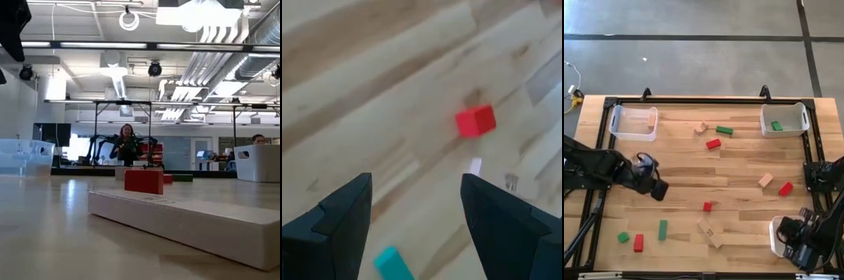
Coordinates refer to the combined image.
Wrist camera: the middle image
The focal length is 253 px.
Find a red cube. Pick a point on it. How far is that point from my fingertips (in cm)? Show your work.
Where the fingertips would meet: at (421, 186), depth ≈ 11.0 cm
Red cube: at (476, 120), depth ≈ 27.9 cm
Ahead = object depth - fingertip depth = 27.9 - 11.0 = 16.9 cm
Right of the fingertips ≈ 7.6 cm
Down from the fingertips ≈ -4.3 cm
Total distance = √(ahead² + right² + down²) = √(16.9² + 7.6² + (-4.3)²) = 19.0 cm
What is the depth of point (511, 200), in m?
0.079
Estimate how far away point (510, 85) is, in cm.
34.9
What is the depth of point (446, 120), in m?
0.296
